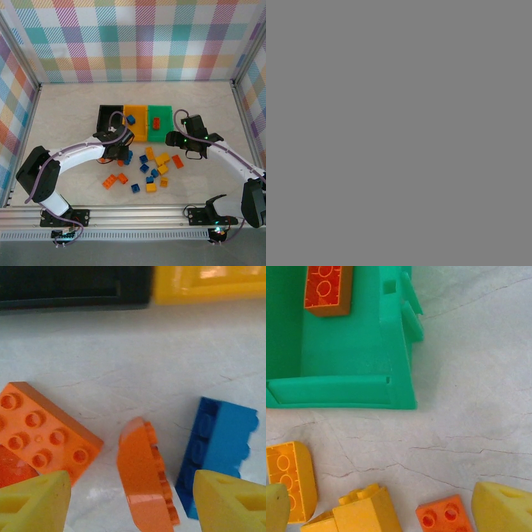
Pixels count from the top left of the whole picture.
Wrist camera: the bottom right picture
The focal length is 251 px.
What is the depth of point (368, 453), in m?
0.200
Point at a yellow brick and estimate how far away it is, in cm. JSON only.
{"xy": [366, 524], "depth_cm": 16.4}
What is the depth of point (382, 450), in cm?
19.6
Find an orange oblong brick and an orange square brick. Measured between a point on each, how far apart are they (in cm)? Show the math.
Orange oblong brick: at (328, 280), depth ≈ 19.7 cm
Orange square brick: at (446, 524), depth ≈ 16.6 cm
Gap in the image plane ≈ 19.8 cm
Depth gap = 19.7 - 16.6 = 3.1 cm
Straight-line distance = sqrt(gap in the image plane^2 + depth gap^2) = sqrt(19.8^2 + 3.1^2) = 20.0 cm
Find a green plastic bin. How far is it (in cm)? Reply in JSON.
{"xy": [334, 385], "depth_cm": 16.4}
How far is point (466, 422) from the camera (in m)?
0.175
